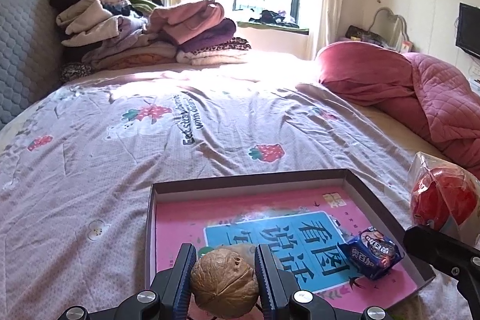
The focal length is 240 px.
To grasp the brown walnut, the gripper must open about 2.7cm.
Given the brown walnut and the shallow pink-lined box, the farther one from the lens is the shallow pink-lined box.
